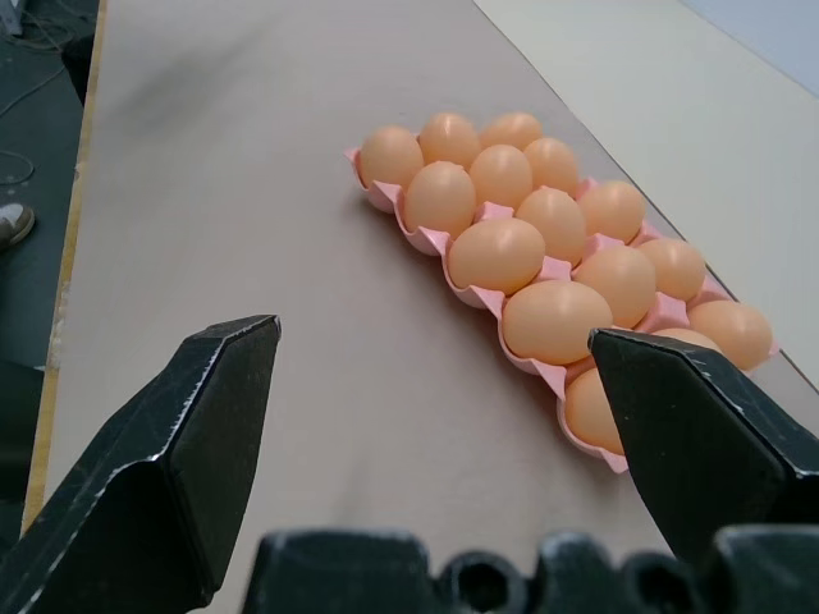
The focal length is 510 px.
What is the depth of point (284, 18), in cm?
50.2
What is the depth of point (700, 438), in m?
0.069
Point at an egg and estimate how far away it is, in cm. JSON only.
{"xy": [550, 316], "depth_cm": 22.6}
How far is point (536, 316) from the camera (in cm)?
22.6
